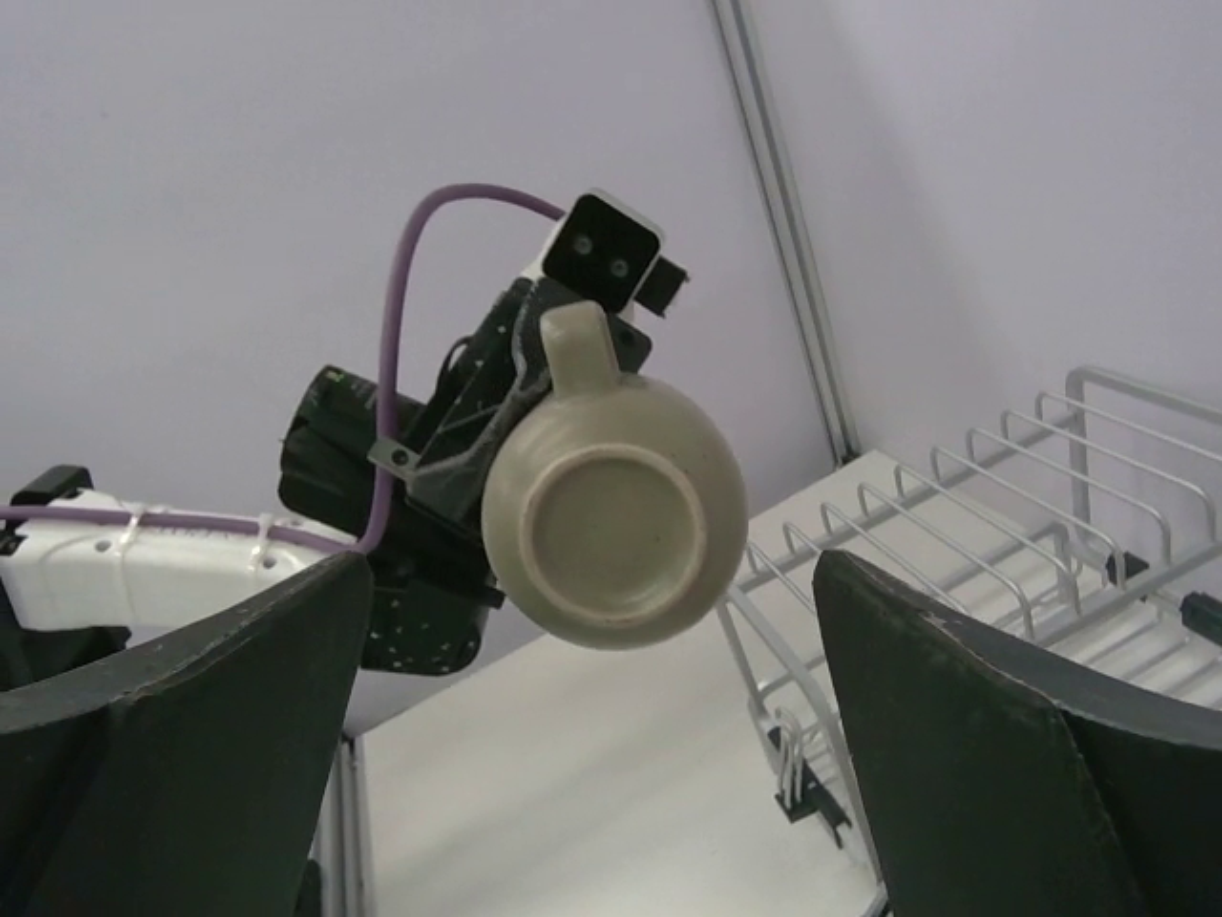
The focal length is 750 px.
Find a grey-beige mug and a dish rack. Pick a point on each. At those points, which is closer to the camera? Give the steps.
Grey-beige mug: at (613, 491), depth ≈ 16.4 cm
Dish rack: at (1062, 530), depth ≈ 61.4 cm
Compare the depths: 16.4 < 61.4
Answer: grey-beige mug
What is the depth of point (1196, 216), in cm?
45.0
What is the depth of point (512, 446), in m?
0.179
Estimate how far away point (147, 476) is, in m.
0.731
